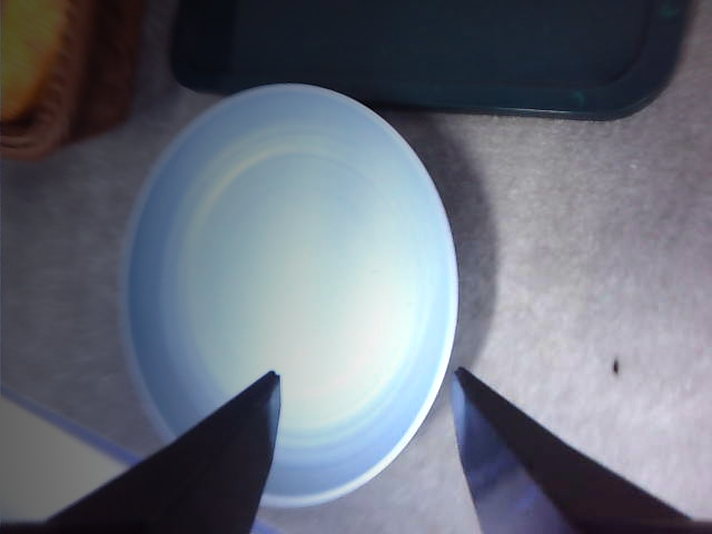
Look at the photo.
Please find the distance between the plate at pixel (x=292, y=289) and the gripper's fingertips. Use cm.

approximately 14.9 centimeters

